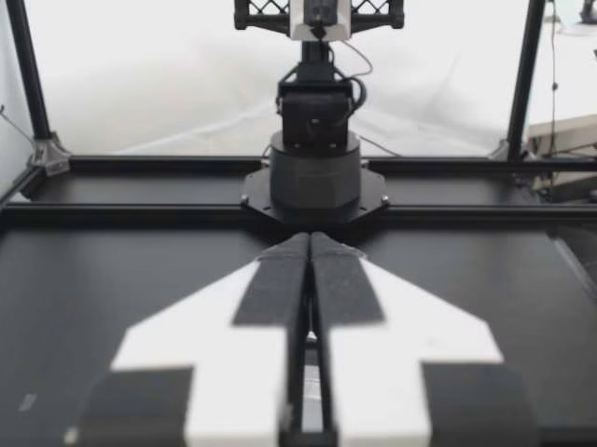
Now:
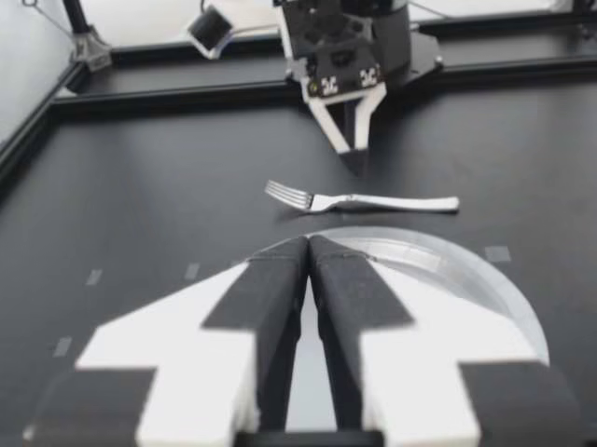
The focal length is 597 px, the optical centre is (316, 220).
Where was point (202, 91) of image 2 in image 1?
[158, 209]
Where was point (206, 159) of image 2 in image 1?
[156, 279]
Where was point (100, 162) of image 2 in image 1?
[47, 273]
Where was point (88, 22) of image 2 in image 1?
[51, 129]
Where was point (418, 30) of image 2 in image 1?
[367, 166]
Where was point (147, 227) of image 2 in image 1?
[89, 348]
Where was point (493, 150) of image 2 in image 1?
[432, 291]
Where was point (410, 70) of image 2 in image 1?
[359, 206]
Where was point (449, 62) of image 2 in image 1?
[394, 201]
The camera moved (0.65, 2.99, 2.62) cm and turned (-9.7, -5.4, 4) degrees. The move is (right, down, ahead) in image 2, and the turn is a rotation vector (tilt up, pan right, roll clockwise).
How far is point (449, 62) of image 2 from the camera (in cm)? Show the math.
In image 1: (394, 201)
Lens distortion: small
With the camera's turn undone = (394, 201) rotated by (9.7, 5.4, -4) degrees = (449, 89)
Disparity in y = 89 - 62 = 27 px
Pixels from centre = 89 - 220 = -131 px
Depth = (focal length × move down - pixels from centre × move ahead) / disparity = (597 × 2.99 - (-131) × 2.62) / 27 = (1785.03 - (-343.22)) / 27 = 2128.25 / 27 = 78.8 cm
